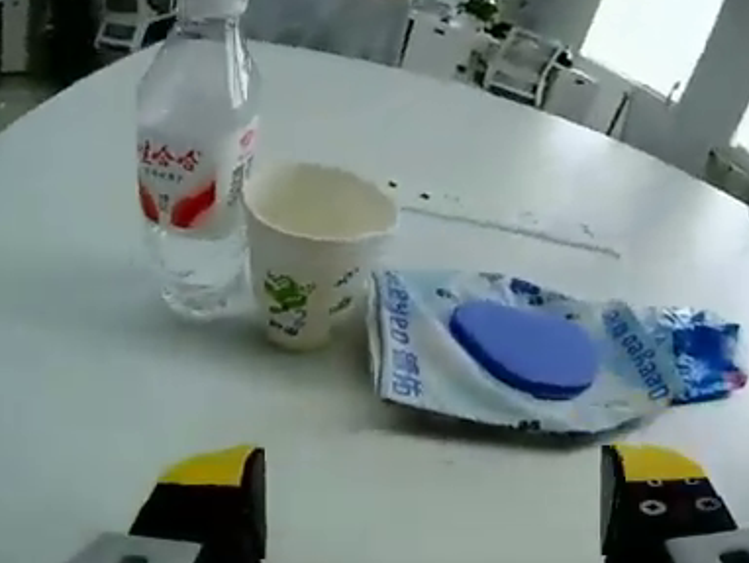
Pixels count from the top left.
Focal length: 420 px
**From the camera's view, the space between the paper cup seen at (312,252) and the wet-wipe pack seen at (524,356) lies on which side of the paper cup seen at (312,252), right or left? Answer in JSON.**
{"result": "right"}

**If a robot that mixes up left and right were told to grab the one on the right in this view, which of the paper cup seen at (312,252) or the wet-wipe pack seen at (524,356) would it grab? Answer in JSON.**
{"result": "the paper cup"}

